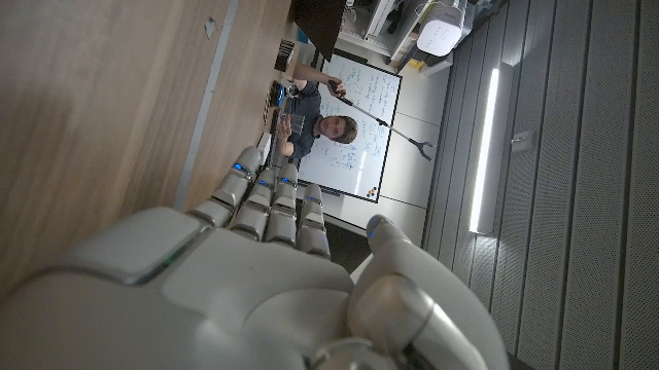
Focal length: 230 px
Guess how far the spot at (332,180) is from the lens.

Roughly 201.2 centimetres from the viewpoint.

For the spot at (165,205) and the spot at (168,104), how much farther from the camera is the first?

That's about 3.0 centimetres.

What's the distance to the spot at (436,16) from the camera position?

It's roughly 171.1 centimetres from the lens.

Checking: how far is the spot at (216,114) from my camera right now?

About 27.2 centimetres from the camera.

